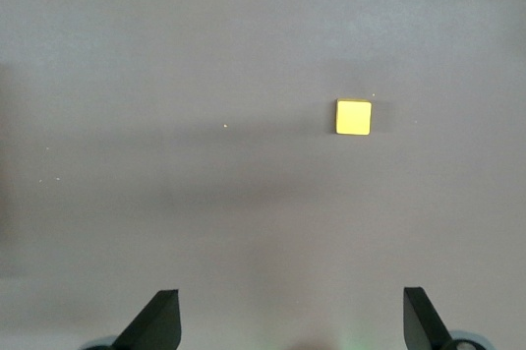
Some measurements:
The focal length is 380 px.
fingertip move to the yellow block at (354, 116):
72 millimetres to the right, 72 millimetres up and 425 millimetres forward
